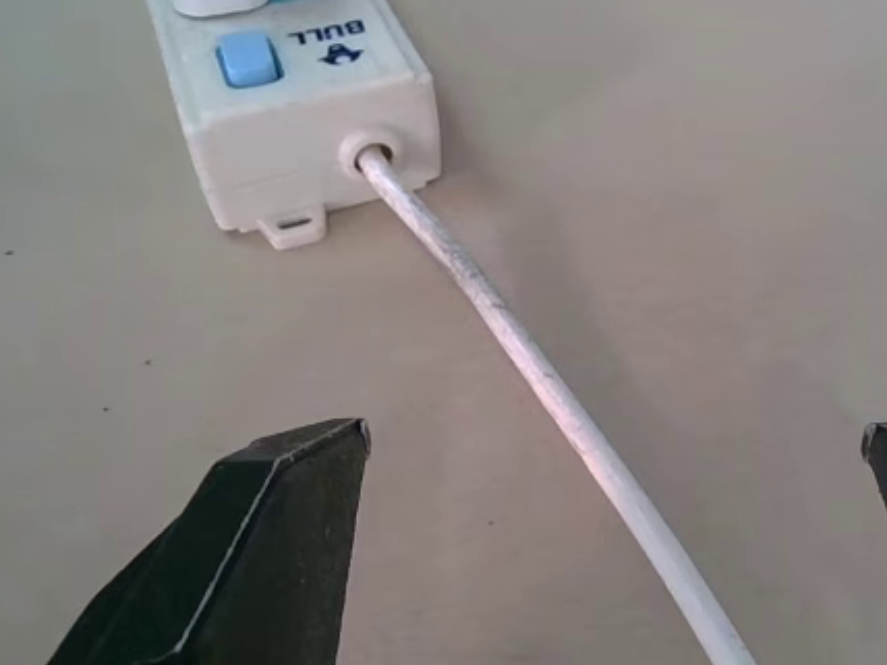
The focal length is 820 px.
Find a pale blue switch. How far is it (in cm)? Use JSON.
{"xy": [247, 56], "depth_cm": 18.7}
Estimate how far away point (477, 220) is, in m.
0.224
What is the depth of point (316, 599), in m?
0.083
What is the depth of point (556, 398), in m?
0.148
